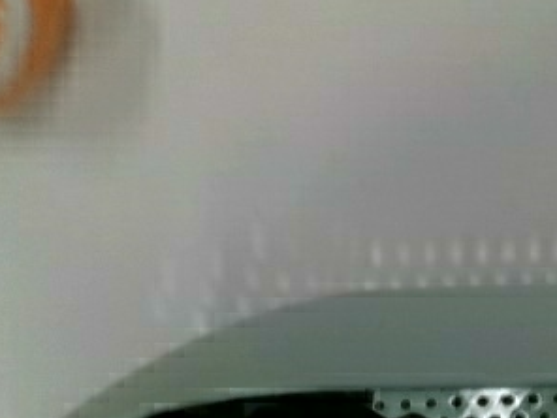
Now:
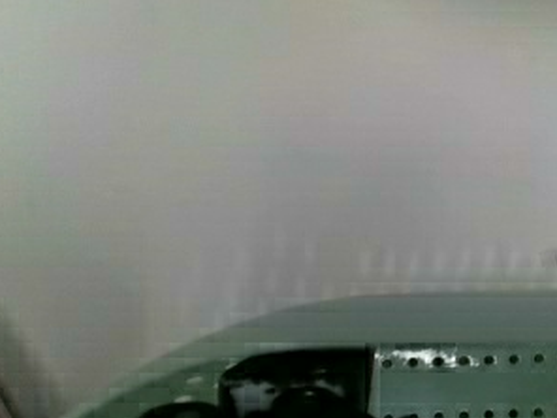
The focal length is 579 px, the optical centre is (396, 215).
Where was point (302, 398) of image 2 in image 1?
on the gripper
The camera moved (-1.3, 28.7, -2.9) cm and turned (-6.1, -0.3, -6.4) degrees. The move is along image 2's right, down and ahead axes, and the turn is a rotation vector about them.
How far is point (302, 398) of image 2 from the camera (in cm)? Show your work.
Match in image 1: it moves with the camera, so can't triangulate
Depth by eye ≈ 10.2 cm
